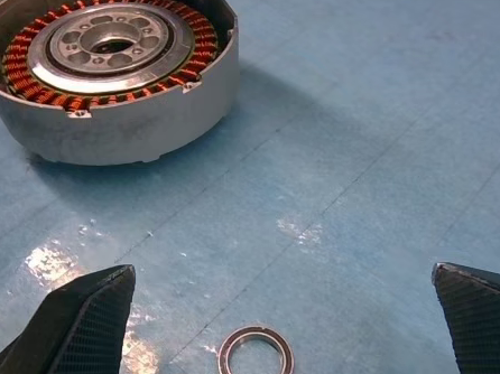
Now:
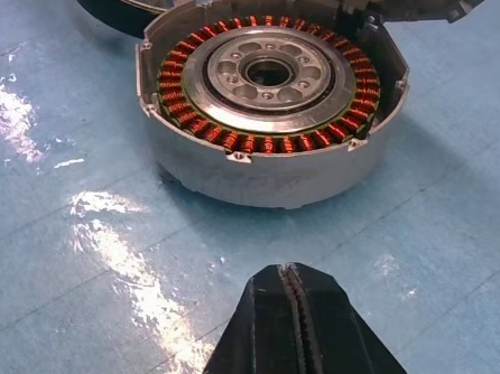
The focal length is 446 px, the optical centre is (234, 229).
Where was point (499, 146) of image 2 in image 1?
[344, 82]
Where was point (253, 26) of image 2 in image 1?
[96, 5]
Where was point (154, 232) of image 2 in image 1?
[24, 210]
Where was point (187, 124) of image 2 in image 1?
[33, 97]
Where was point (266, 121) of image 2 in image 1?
[109, 82]
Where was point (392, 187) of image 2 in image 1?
[250, 132]
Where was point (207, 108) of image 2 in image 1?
[52, 80]
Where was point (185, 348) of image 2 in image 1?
hidden
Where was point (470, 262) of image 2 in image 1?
[324, 183]
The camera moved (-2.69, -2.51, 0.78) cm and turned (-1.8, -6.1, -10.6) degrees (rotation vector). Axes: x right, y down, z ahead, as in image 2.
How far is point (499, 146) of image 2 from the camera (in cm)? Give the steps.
Match in image 1: (344, 82)
Lens distortion: small
Corrected for the turn = (344, 82) rotated by (1.8, 6.1, 10.6) degrees = (425, 89)
Shift in x = 425 - 499 = -74 px
Pixels from centre = 425 - 234 = 191 px
Depth = (focal length × move right - pixels from centre × move ahead) / shift = (446 × (-2.69) - 191 × 0.78) / (-74) = (-1199.74 - 148.98) / (-74) = -1348.72 / (-74) = 18.2 cm
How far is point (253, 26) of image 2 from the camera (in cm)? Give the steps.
Match in image 1: (96, 5)
Lens distortion: small
Corrected for the turn = (96, 5) rotated by (1.8, 6.1, 10.6) degrees = (189, -25)
Shift in x = 189 - 253 = -64 px
Pixels from centre = 189 - 234 = -45 px
Depth = (focal length × move right - pixels from centre × move ahead) / shift = (446 × (-2.69) - (-45) × 0.78) / (-64) = (-1199.74 - (-35.1)) / (-64) = -1164.64 / (-64) = 18.2 cm
